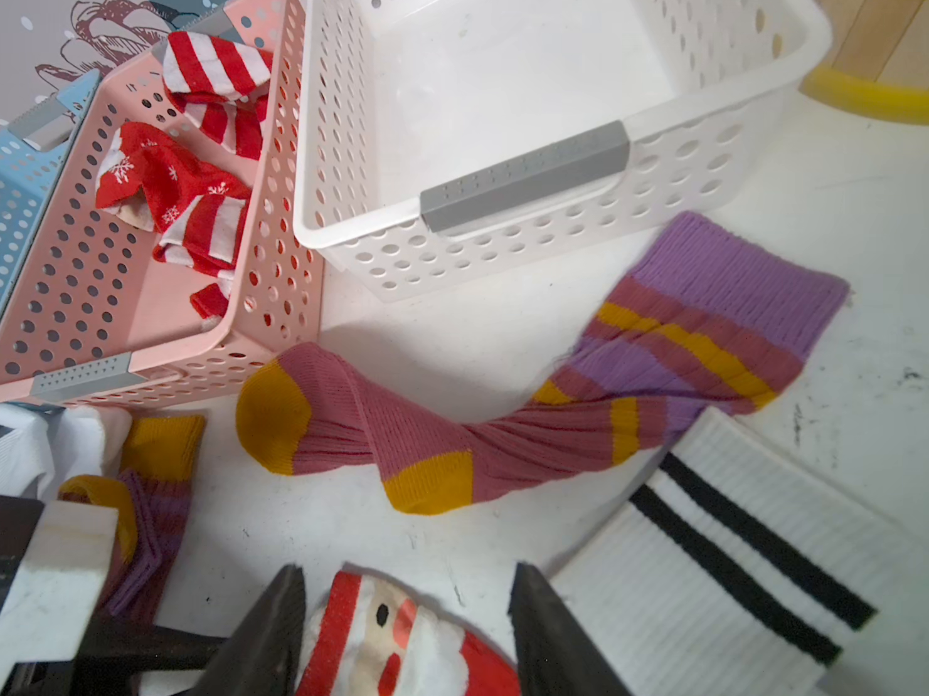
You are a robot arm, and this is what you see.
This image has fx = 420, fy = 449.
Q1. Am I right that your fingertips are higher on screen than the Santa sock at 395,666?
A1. Yes.

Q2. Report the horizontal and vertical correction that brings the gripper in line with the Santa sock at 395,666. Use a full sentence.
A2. You point straight at the Santa sock at 395,666 after moving 0.4 centimeters left and 11.4 centimeters down.

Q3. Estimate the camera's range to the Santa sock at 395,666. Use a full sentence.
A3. From the viewpoint of this photo, the Santa sock at 395,666 is 18.6 centimeters away.

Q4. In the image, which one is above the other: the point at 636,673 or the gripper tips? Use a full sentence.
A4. The gripper tips appear above the point at 636,673 in the image.

